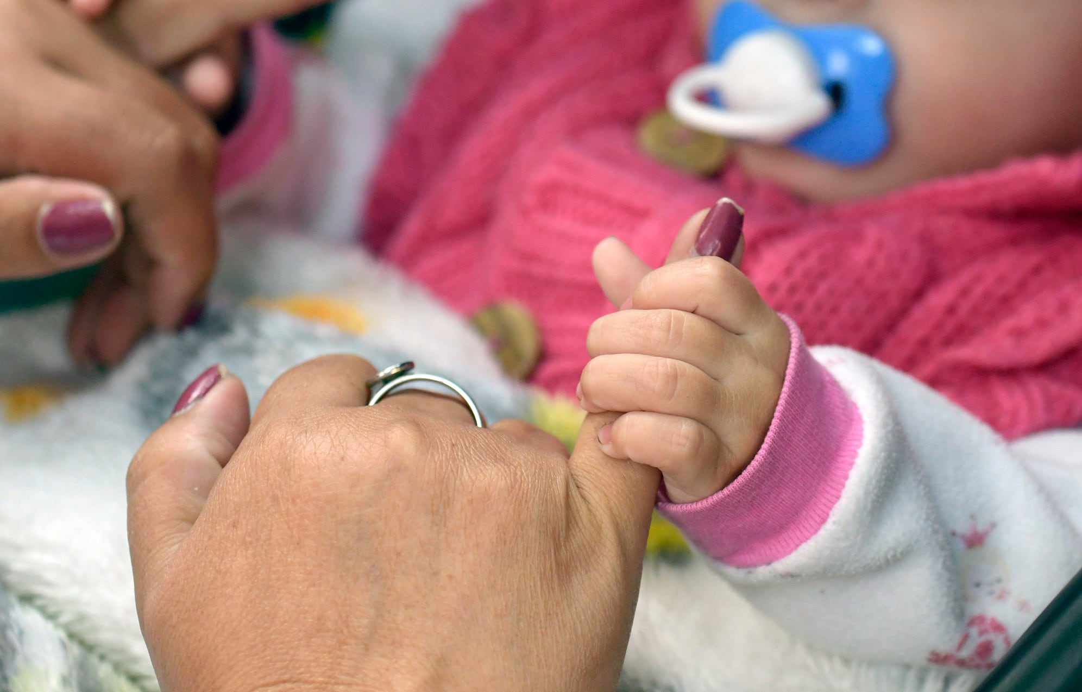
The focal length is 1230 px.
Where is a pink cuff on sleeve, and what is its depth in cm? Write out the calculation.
Location: (781, 472)
Opposite edges: (723, 561), (840, 386)
Size in pixels = √((840 − 723)² + (561 − 386)²) = 211 px
True size ≈ 3.9 cm
Depth = focal length × true size / size in pixels = 1230 × 3.9 / 211 = 22.7 cm
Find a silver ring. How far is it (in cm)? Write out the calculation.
Location: (409, 376)
Opposite edges: (372, 377), (476, 403)
Size in pixels = √((476 − 372)² + (403 − 377)²) = 107 px
True size ≈ 1.9 cm
Depth = focal length × true size / size in pixels = 1230 × 1.9 / 107 = 21.8 cm
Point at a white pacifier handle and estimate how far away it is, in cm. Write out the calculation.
Location: (755, 92)
Opposite edges: (669, 99), (820, 88)
Size in pixels = √((820 − 669)² + (99 − 88)²) = 151 px
True size ≈ 3.8 cm
Depth = focal length × true size / size in pixels = 1230 × 3.8 / 151 = 31.0 cm
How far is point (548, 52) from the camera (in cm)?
38.3
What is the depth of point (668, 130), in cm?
35.3
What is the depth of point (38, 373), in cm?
29.7
